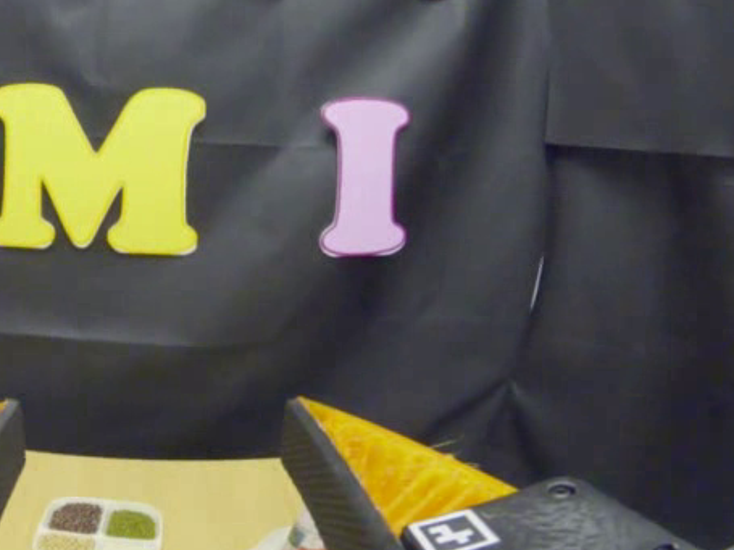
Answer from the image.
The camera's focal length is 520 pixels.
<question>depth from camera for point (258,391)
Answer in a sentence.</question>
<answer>In this image, the depth of point (258,391) is roughly 0.851 m.</answer>
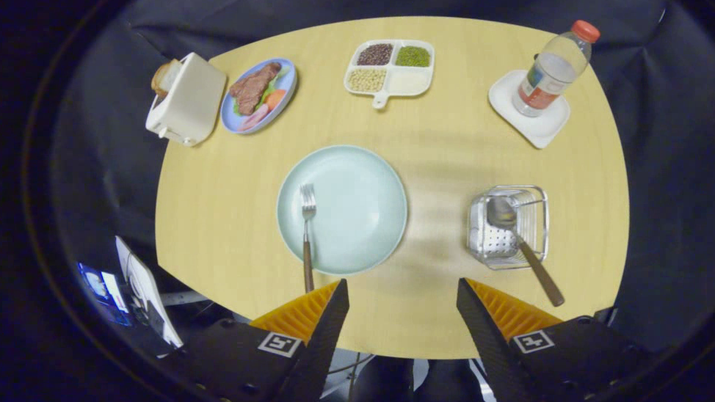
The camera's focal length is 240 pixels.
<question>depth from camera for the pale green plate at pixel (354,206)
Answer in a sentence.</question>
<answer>In this image, the depth of the pale green plate at pixel (354,206) is roughly 0.333 m.</answer>
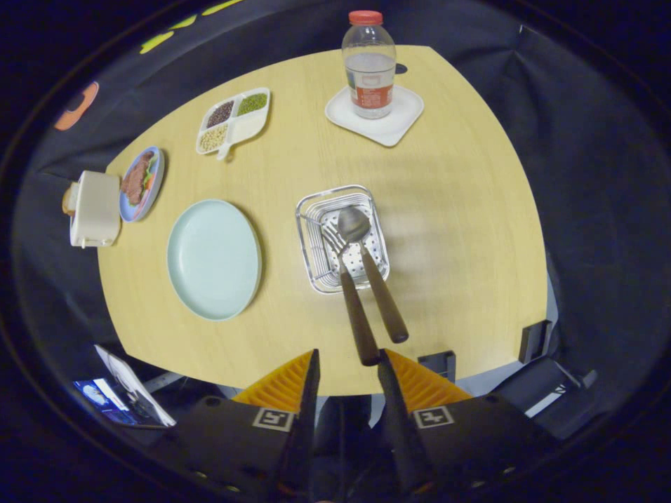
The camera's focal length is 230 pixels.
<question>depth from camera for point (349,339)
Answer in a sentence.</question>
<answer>In this image, the depth of point (349,339) is roughly 0.274 m.</answer>
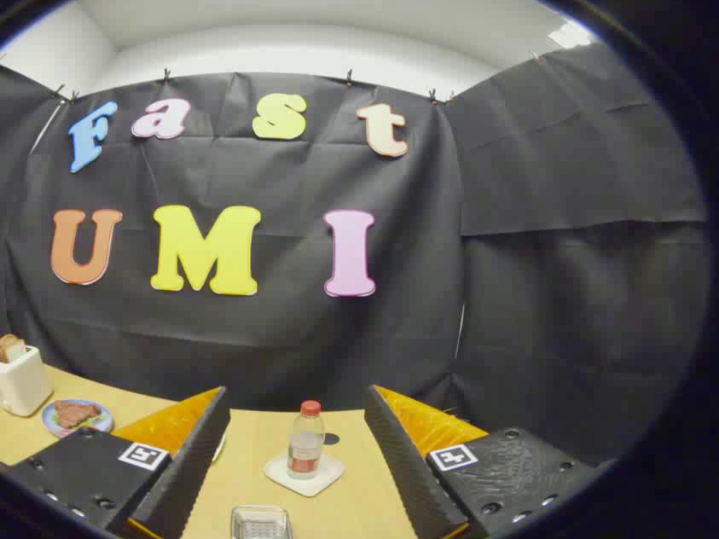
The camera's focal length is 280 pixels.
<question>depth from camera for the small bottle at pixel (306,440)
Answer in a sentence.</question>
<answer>In this image, the depth of the small bottle at pixel (306,440) is roughly 0.310 m.</answer>
